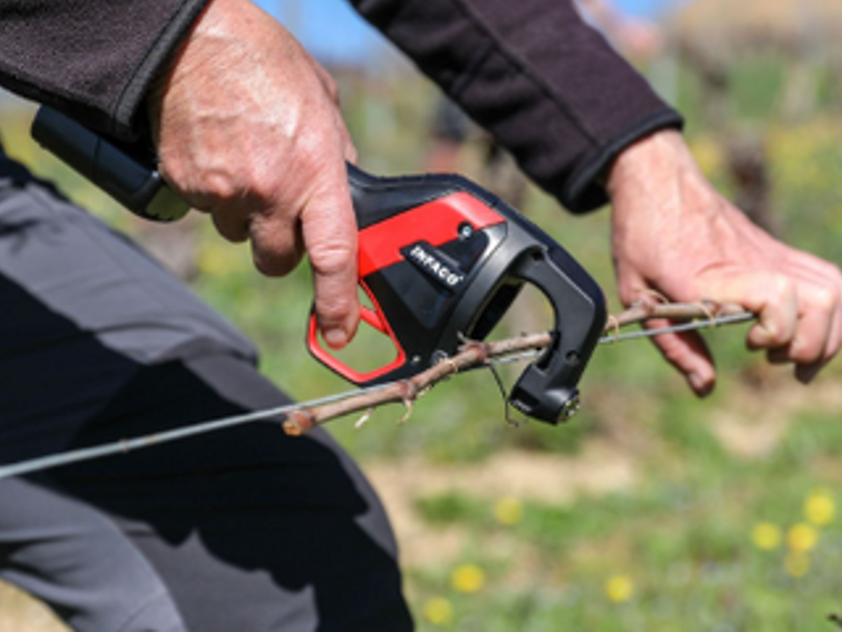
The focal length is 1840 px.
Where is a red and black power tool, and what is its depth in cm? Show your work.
Location: (406, 267)
Edge pixels: (32, 130), (595, 335)
Size in pixels = sqrt((595 - 32)**2 + (335 - 130)**2) = 599 px
Physical size ~ 29.3 cm
Depth = focal length * physical size / size in pixels = 1840 * 29.3 / 599 = 90.0 cm
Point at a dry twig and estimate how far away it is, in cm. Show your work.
Location: (488, 354)
Edge pixels: (282, 422), (735, 306)
Size in pixels = sqrt((735 - 282)**2 + (422 - 306)**2) = 468 px
Physical size ~ 22.5 cm
Depth = focal length * physical size / size in pixels = 1840 * 22.5 / 468 = 88.5 cm
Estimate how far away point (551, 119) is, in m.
1.08
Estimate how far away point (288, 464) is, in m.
1.00
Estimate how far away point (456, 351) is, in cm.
90.2
